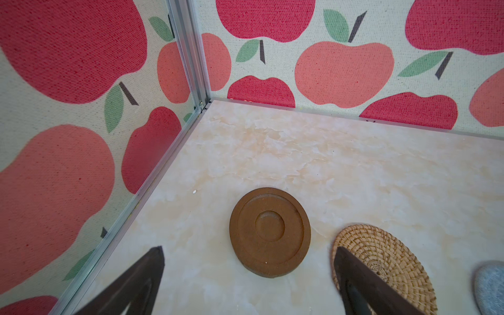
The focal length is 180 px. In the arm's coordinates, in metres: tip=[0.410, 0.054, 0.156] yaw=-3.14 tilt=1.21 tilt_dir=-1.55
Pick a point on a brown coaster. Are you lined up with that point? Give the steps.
Brown coaster: at (270, 232)
Where the gripper would land if it went straight down: (253, 294)
Offset right in the picture ≈ 0.025 m
Offset up in the picture ≈ 0.063 m
Picture right, in the arm's axes = (cos(yaw), sin(yaw)) = (cos(-3.14), sin(-3.14)) = (-1.000, -0.002)
Picture up, in the arm's axes = (-sin(yaw), cos(yaw)) = (0.002, -1.000)
Move = offset right × picture right + offset up × picture up = 0.025 × (-1.000, -0.002) + 0.063 × (0.002, -1.000) = (-0.025, -0.063) m
Target = tip + move = (0.410, 0.054) + (-0.025, -0.063) = (0.385, -0.009) m
Distance to move = √((-0.025)² + (-0.063)²) = 0.068 m
Lined up (within 0.02 m)? 0.068 ≥ 0.02, so no
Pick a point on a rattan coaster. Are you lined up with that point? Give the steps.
Rattan coaster: at (380, 251)
Where the gripper would land if it went straight down: (253, 294)
Offset right in the picture ≈ 0.161 m
Offset up in the picture ≈ 0.038 m
Picture right, in the arm's axes = (cos(yaw), sin(yaw)) = (cos(-3.14), sin(-3.14)) = (-1.000, -0.002)
Picture up, in the arm's axes = (-sin(yaw), cos(yaw)) = (0.002, -1.000)
Move = offset right × picture right + offset up × picture up = 0.161 × (-1.000, -0.002) + 0.038 × (0.002, -1.000) = (-0.161, -0.038) m
Target = tip + move = (0.410, 0.054) + (-0.161, -0.038) = (0.249, 0.016) m
Distance to move = √((-0.161)² + (-0.038)²) = 0.165 m
Lined up (within 0.02 m)? 0.165 ≥ 0.02, so no
